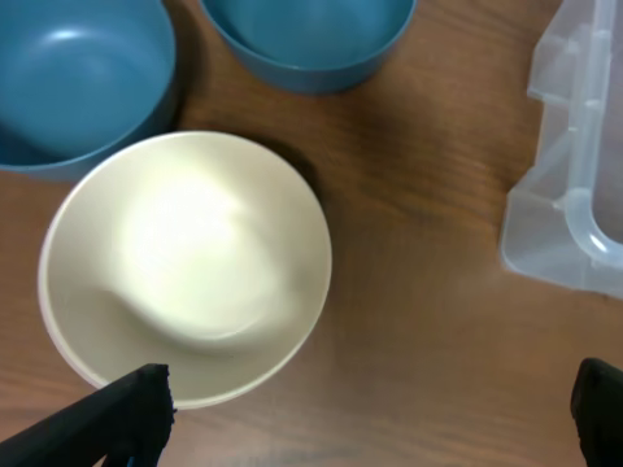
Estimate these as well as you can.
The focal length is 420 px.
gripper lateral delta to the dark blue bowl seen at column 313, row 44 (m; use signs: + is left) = 0.045
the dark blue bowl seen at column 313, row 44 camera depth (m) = 0.377
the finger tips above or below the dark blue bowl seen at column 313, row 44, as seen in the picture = below
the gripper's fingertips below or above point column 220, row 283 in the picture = below
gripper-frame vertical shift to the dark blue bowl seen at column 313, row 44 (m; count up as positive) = 0.059
